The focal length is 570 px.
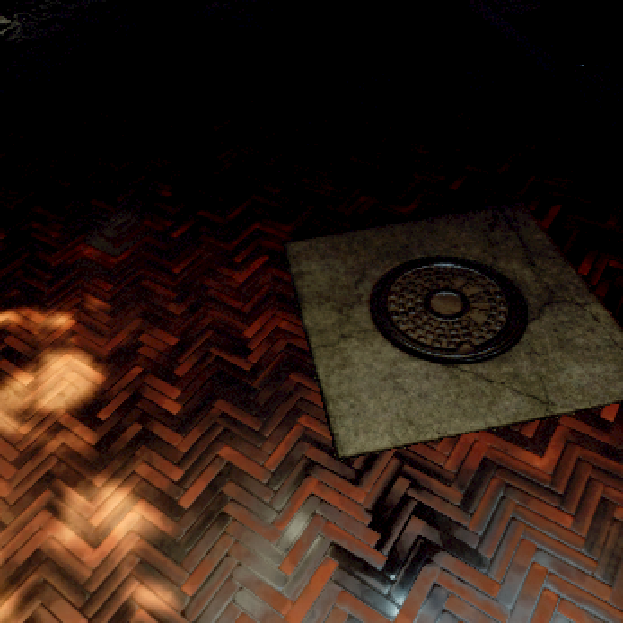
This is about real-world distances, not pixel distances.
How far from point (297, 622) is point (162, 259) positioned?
2978 mm

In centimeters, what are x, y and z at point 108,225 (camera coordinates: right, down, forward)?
(-183, -77, 510)

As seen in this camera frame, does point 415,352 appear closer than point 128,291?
Yes

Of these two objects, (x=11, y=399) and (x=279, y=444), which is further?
(x=11, y=399)

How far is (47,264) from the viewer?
4760mm

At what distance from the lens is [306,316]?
415 cm

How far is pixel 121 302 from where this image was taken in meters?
4.38

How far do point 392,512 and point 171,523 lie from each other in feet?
3.94

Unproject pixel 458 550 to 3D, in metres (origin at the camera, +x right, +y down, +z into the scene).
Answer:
(0.74, 1.21, 2.95)

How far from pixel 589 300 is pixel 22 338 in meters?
4.09

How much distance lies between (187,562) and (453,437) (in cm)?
164

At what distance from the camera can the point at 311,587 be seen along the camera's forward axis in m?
2.85

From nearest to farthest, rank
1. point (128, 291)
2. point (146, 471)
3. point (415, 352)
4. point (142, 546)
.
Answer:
point (142, 546) < point (146, 471) < point (415, 352) < point (128, 291)

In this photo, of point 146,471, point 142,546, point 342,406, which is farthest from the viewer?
point 342,406

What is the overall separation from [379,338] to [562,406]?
3.95ft

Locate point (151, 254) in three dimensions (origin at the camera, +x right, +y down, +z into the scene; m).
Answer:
(-1.34, -0.48, 4.77)

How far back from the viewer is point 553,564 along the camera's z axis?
287 centimetres

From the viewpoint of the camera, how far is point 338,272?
14.6 ft

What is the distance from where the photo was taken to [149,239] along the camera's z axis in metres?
4.91

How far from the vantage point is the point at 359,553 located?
2.96 metres

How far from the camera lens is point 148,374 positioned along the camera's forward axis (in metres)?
3.87

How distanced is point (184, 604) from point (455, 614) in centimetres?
131
